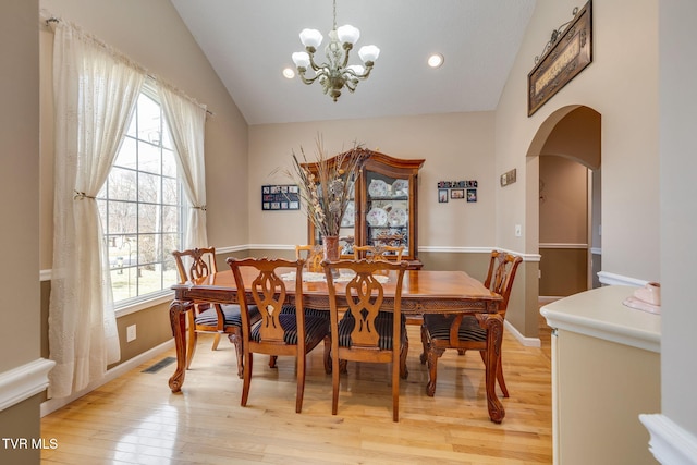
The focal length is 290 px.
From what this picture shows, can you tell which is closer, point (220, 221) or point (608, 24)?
point (608, 24)

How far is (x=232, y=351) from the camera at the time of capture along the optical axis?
2688mm

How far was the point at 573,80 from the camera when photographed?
6.67 ft

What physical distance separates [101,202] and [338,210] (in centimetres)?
179

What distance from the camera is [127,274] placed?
242 centimetres

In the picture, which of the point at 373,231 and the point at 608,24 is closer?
the point at 608,24

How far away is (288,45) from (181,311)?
285 cm

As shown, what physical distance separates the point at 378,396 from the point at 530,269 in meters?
1.96

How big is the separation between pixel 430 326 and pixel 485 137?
2.78 m

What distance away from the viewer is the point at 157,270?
2.73m

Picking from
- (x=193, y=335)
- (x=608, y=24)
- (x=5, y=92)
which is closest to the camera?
(x=5, y=92)

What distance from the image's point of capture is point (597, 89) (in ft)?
5.86

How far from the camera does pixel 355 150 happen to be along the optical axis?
221cm

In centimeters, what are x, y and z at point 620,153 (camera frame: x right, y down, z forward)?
(148, -43, 159)

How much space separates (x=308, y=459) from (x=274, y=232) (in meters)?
3.06

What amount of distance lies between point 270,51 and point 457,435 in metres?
3.78

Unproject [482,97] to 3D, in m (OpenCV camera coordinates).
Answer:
(1.64, -1.65, 3.56)

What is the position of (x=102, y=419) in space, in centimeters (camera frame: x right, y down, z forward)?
(-146, 111, 173)

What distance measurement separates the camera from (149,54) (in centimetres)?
252

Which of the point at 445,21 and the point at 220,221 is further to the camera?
the point at 220,221

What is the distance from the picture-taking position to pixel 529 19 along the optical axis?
108 inches

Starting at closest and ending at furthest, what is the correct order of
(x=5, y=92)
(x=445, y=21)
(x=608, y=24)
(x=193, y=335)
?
(x=5, y=92) < (x=608, y=24) < (x=193, y=335) < (x=445, y=21)

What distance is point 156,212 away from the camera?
2744 mm
